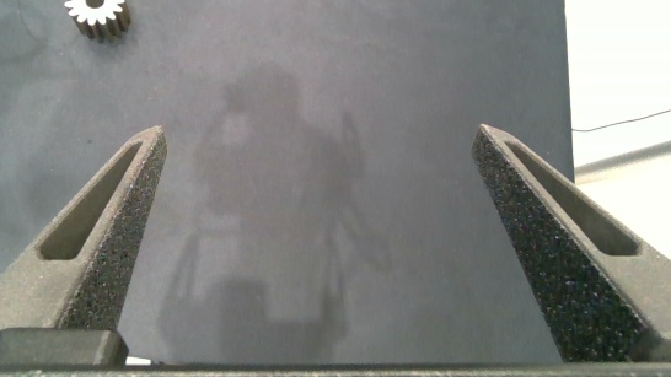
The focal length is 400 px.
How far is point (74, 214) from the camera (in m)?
0.089
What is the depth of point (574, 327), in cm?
8.1
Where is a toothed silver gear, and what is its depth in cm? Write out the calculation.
Position in the image: (96, 4)
Edge pixels: (71, 16), (124, 0)
Size in the image = √((124 − 71)² + (16 − 0)²) = 55 px
Physical size ≈ 4.1 cm
Depth = focal length × physical size / size in the image = 400 × 4.1 / 55 = 29.8 cm
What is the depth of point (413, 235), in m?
0.318
